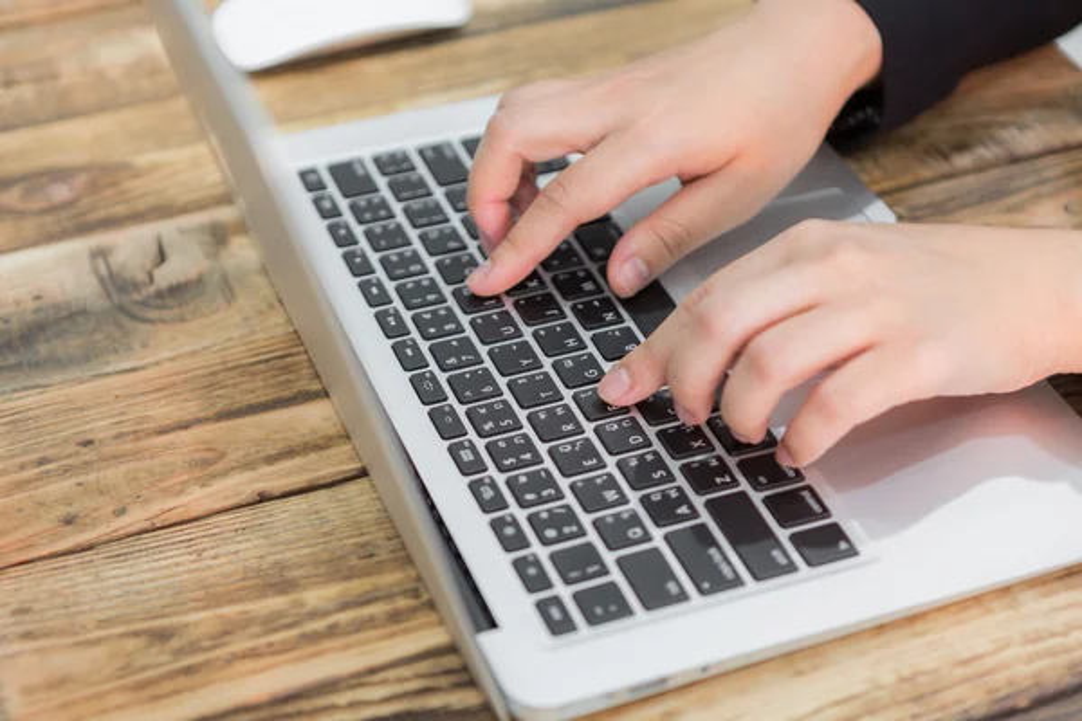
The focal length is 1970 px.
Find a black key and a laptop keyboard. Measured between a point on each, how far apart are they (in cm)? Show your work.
Black key: pixel (751, 536), depth ≈ 74.9 cm
Laptop keyboard: pixel (549, 413), depth ≈ 79.9 cm
Offset in the image plane ≈ 8.9 cm
Depth offset = 79.9 − 74.9 = 5.0 cm
Total distance = √(offset in the image plane² + depth offset²) = √(8.9² + 5.0²) = 10.2 cm
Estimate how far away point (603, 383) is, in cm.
80.1
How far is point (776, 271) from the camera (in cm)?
78.2
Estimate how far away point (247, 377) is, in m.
0.85
